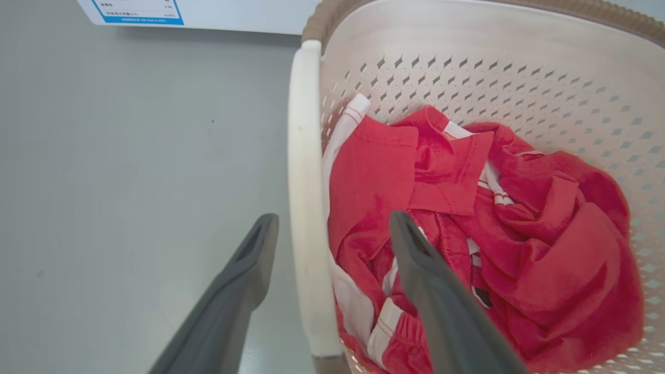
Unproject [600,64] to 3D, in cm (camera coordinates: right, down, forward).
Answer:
(18.4, -8.5, 18.2)

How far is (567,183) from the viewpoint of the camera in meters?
0.20

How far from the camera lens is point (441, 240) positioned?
18.8 centimetres

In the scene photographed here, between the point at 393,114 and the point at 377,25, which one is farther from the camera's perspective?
the point at 393,114

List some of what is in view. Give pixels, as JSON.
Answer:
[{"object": "blue-bordered label", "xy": [138, 3]}]

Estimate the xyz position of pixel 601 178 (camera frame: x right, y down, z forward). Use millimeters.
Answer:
(206, -7, 202)

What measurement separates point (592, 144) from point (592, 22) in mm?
96

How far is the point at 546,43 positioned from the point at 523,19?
0.03 meters

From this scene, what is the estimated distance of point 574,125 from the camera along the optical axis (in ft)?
0.70

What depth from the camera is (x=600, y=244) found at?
0.575ft

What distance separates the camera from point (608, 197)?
19.9 cm

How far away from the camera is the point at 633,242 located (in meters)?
0.19

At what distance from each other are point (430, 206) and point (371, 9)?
0.12 meters

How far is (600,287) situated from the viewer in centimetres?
16.6

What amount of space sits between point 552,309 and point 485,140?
0.412ft

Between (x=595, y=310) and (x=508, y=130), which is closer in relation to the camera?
(x=595, y=310)

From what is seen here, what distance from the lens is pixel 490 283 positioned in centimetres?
18.2
